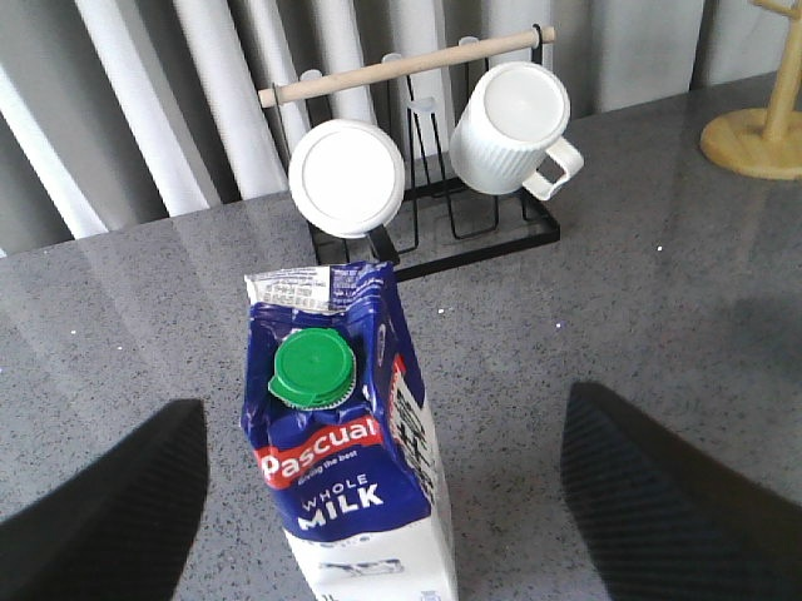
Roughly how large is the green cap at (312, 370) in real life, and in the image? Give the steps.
Real size: about 3.4 cm
Edges: (312, 328), (312, 410)
Apparent size = 410 - 328 = 82 px
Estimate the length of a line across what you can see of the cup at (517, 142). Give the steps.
Real size: about 11.4 cm
Edges: (512, 192), (527, 63)
Apparent size = sqrt((527 - 512)^2 + (192 - 63)^2) = 130 px
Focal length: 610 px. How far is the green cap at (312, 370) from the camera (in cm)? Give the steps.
Depth = focal length * real size / apparent size = 610 * 3.4 / 82 = 25.3 cm
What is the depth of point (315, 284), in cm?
27.1
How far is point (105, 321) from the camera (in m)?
0.583
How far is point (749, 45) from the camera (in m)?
0.765
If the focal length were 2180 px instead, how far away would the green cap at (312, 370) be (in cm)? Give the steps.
Depth = focal length * real size / apparent size = 2180 * 3.4 / 82 = 90.4 cm
